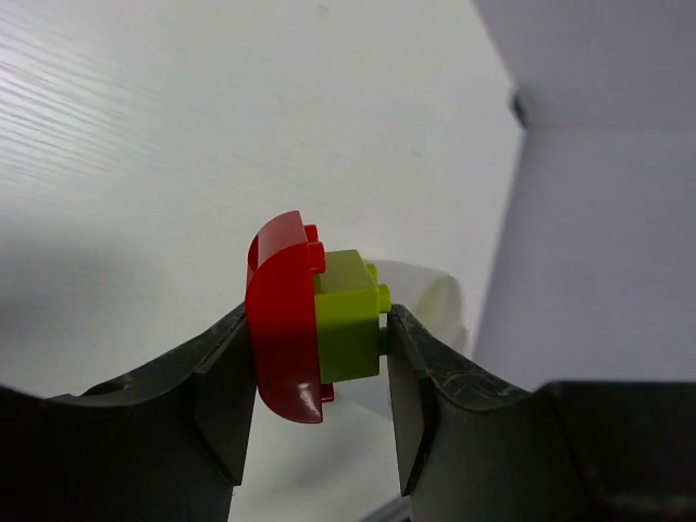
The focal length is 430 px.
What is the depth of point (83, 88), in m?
0.216
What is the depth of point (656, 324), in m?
0.714
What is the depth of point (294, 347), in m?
0.127
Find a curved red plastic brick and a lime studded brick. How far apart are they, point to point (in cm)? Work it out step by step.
Curved red plastic brick: pixel (284, 258), depth ≈ 12.0 cm
Lime studded brick: pixel (351, 299), depth ≈ 12.4 cm
Offset across the image ≈ 2.2 cm
Depth offset = 12.4 − 12.0 = 0.4 cm
Distance = √(offset across the image² + depth offset²) = √(2.2² + 0.4²) = 2.2 cm
